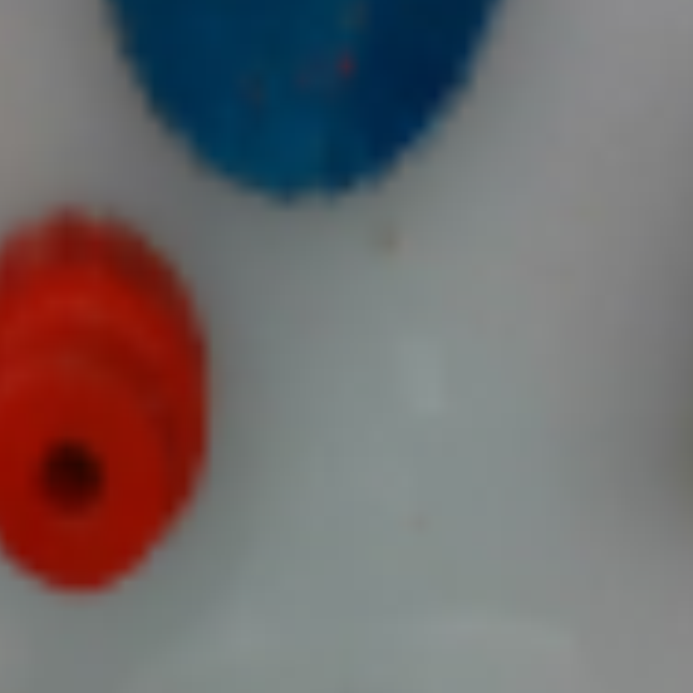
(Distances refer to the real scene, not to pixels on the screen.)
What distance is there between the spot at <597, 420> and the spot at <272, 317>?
About 79 mm
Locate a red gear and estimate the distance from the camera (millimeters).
<81, 405>, 211 mm
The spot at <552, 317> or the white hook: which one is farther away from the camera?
Not in frame
